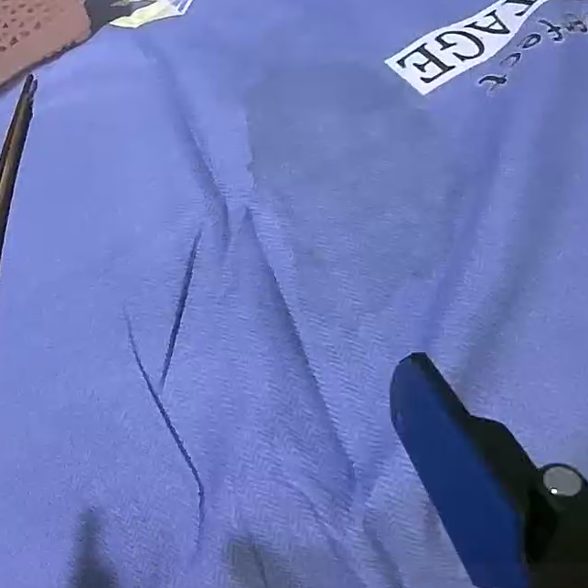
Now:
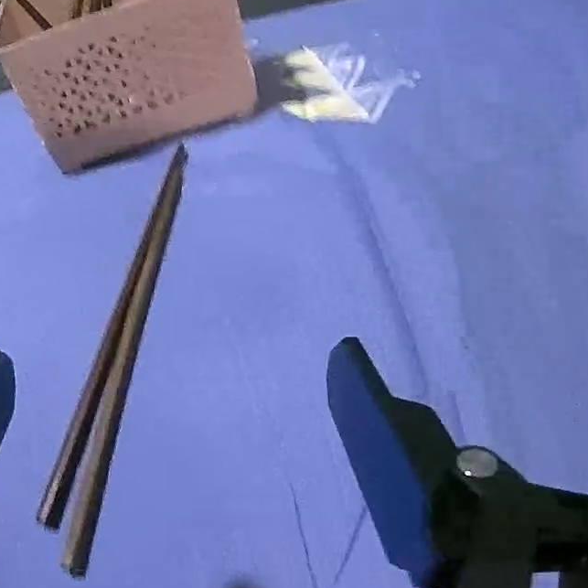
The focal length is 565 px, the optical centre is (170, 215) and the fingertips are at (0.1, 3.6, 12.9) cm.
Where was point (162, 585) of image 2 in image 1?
[36, 409]
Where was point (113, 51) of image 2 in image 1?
out of view
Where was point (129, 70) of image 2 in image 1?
out of view
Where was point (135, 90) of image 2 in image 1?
out of view
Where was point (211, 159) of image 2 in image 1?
[55, 80]
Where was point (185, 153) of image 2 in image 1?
[33, 80]
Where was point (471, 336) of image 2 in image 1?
[258, 160]
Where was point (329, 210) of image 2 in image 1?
[149, 96]
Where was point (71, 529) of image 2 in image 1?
out of view
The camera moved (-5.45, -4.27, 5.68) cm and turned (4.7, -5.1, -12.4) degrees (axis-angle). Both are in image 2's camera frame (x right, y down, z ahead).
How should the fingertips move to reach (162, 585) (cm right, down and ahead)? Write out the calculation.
Same point in image 1: (36, 409)
Lens distortion: too large to triangulate
Depth ≈ 17.3 cm
Right of the camera ≈ -0.3 cm
Down from the camera ≈ 13.4 cm
From the fingertips = (right, down, depth) - fingertips = (-0.3, 13.4, 17.3) - (0.1, 3.6, 12.9) = (-0.4, 9.8, 4.4) cm
Between the fingers? no
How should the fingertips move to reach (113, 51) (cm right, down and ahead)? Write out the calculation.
Same point in image 1: out of view, so can't triangulate
Depth ≈ 35.1 cm
Right of the camera ≈ -3.6 cm
Down from the camera ≈ -10.6 cm
From the fingertips = (right, down, depth) - fingertips = (-3.6, -10.6, 35.1) - (0.1, 3.6, 12.9) = (-3.7, -14.2, 22.2) cm
Between the fingers? no
